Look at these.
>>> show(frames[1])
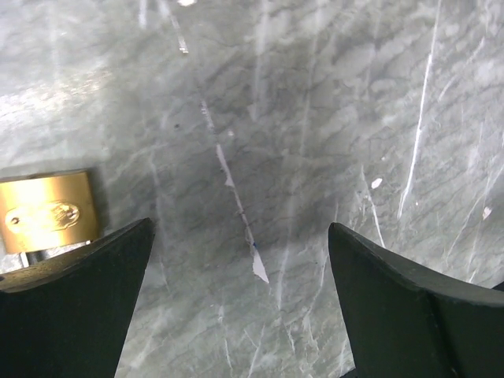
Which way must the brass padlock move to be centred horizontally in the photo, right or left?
Right
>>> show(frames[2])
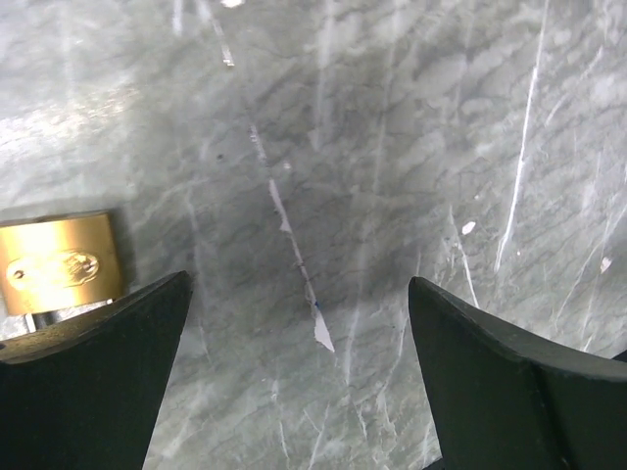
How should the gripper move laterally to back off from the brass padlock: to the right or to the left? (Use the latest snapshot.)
Right
